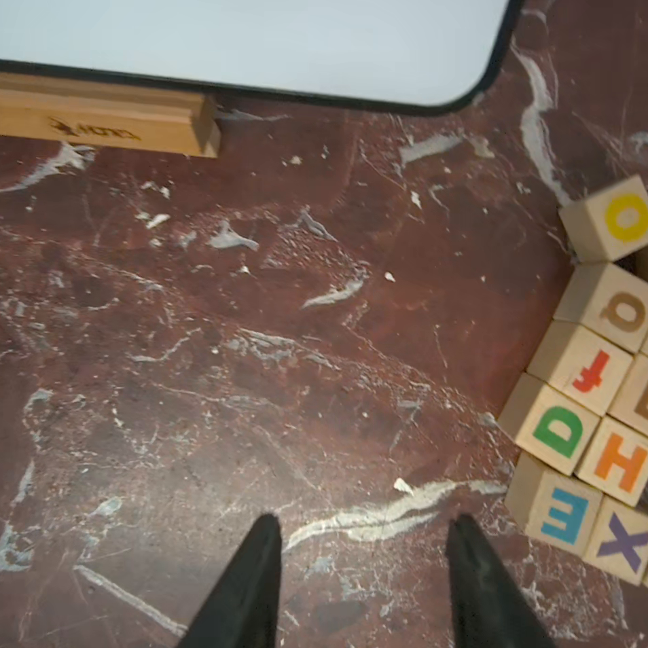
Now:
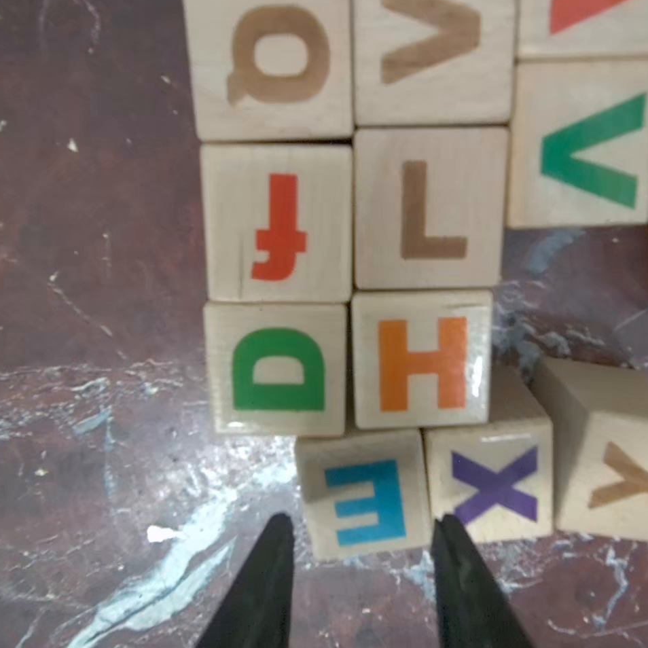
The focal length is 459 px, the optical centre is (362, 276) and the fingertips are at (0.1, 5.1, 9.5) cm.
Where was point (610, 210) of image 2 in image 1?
out of view
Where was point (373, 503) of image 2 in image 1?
[567, 517]
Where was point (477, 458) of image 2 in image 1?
[623, 522]
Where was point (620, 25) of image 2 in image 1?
out of view
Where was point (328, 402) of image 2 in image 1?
[573, 456]
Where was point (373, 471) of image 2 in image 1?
[575, 501]
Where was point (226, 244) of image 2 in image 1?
[568, 365]
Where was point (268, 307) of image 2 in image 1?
[570, 400]
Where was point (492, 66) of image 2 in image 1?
out of view
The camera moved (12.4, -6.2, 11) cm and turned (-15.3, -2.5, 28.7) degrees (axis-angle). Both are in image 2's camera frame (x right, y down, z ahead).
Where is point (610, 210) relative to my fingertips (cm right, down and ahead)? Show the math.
Match in image 1: out of view, so can't triangulate
Depth ≈ 9.3 cm
Right of the camera = (x − centre x) × depth / focal length = (610 − 362) × 9.3 / 459 = 5.0 cm
Down from the camera = (y − centre y) × depth / focal length = (210 − 276) × 9.3 / 459 = -1.3 cm
From the fingertips = (right, down, depth) − fingertips = (5.0, -1.3, 9.3) − (0.1, 5.1, 9.5) = (4.9, -6.4, -0.2) cm
Is that point where the fingertips would close? no
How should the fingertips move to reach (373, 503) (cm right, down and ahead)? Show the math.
Match in image 1: (567, 517)
Lens distortion: small
Corrected for the turn = (567, 517) rotated by (15.3, 2.5, -28.7) degrees = (635, 263)
Shift in x = 635 − 373 = 262 px
Pixels from centre = 635 − 362 = 273 px
Depth = (focal length × move right − pixels from centre × move ahead) / shift = (459 × 12.4 − 273 × 11) / 262 = (5691.6 − 3003) / 262 = 2688.6 / 262 = 10.3 cm
Right of the camera ≈ 0.3 cm
Down from the camera ≈ 4.8 cm
From the fingertips = (right, down, depth) − fingertips = (0.3, 4.8, 10.3) − (0.1, 5.1, 9.5) = (0.2, -0.3, 0.8) cm
Is that point where the fingertips would close? maybe
